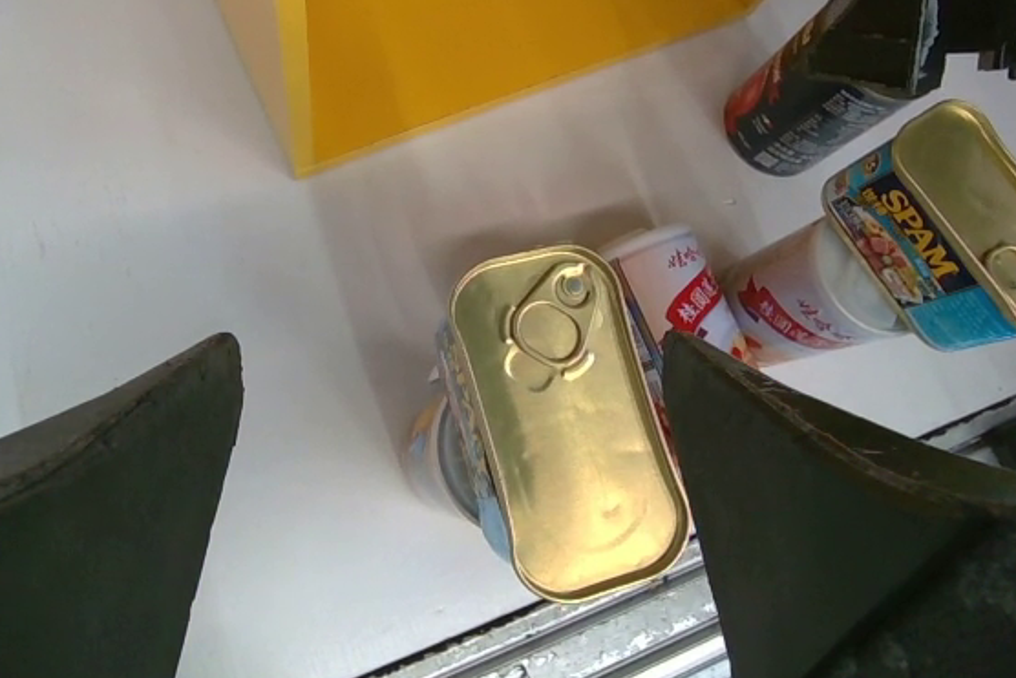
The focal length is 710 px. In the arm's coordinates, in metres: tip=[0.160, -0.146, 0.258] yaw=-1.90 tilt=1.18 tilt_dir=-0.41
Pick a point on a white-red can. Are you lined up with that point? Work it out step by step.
White-red can: at (803, 295)
Spot straight below the gripper: (377, 432)
Error right in the picture ≈ 0.195 m
Error up in the picture ≈ 0.057 m
Picture right, in the arm's axes = (cos(yaw), sin(yaw)) = (cos(-1.90), sin(-1.90)) = (-0.323, -0.946)
Picture up, in the arm's axes = (-sin(yaw), cos(yaw)) = (0.946, -0.323)
Move = error right × picture right + error up × picture up = 0.195 × (-0.323, -0.946) + 0.057 × (0.946, -0.323) = (-0.009, -0.203) m
Target = tip + move = (0.160, -0.146) + (-0.009, -0.203) = (0.151, -0.349) m
Distance to move = √((-0.009)² + (-0.203)²) = 0.203 m
Lined up (within 0.02 m)? 0.203 ≥ 0.02, so no
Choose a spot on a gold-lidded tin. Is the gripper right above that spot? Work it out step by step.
Gold-lidded tin: at (561, 437)
Spot straight below the gripper: (377, 432)
Error right in the picture ≈ 0.043 m
Error up in the picture ≈ -0.014 m
Picture right, in the arm's axes = (cos(yaw), sin(yaw)) = (cos(-1.90), sin(-1.90)) = (-0.323, -0.946)
Picture up, in the arm's axes = (-sin(yaw), cos(yaw)) = (0.946, -0.323)
Move = error right × picture right + error up × picture up = 0.043 × (-0.323, -0.946) + (-0.014) × (0.946, -0.323) = (-0.027, -0.036) m
Target = tip + move = (0.160, -0.146) + (-0.027, -0.036) = (0.133, -0.182) m
Distance to move = √((-0.027)² + (-0.036)²) = 0.045 m
Lined up (within 0.02 m)? 0.045 ≥ 0.02, so no
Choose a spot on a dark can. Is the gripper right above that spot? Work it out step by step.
Dark can: at (786, 117)
Spot straight below the gripper: (377, 432)
Error right in the picture ≈ 0.236 m
Error up in the picture ≈ 0.179 m
Picture right, in the arm's axes = (cos(yaw), sin(yaw)) = (cos(-1.90), sin(-1.90)) = (-0.323, -0.946)
Picture up, in the arm's axes = (-sin(yaw), cos(yaw)) = (0.946, -0.323)
Move = error right × picture right + error up × picture up = 0.236 × (-0.323, -0.946) + 0.179 × (0.946, -0.323) = (0.093, -0.281) m
Target = tip + move = (0.160, -0.146) + (0.093, -0.281) = (0.253, -0.427) m
Distance to move = √(0.093² + (-0.281)²) = 0.296 m
Lined up (within 0.02 m)? 0.296 ≥ 0.02, so no
